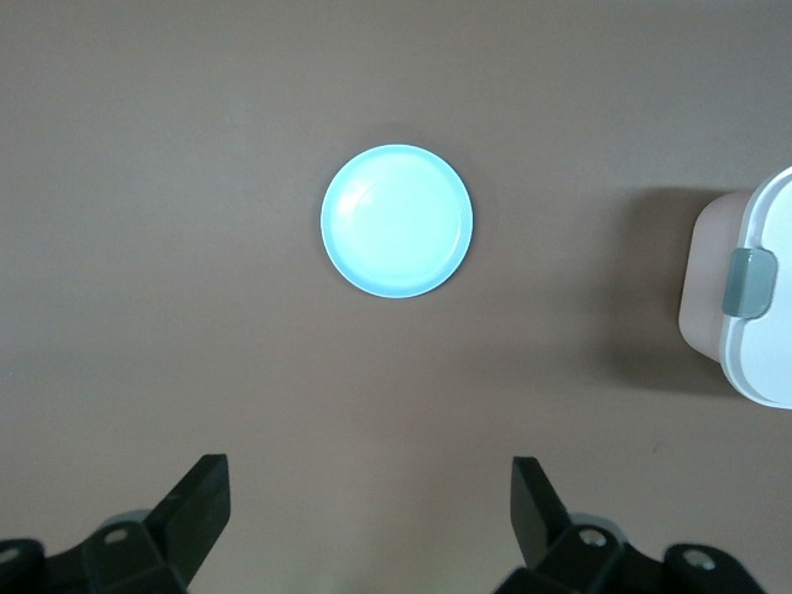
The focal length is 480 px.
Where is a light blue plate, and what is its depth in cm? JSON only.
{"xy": [397, 213], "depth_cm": 59.4}
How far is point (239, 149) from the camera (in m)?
0.60
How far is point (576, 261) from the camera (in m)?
0.60
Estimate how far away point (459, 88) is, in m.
0.58
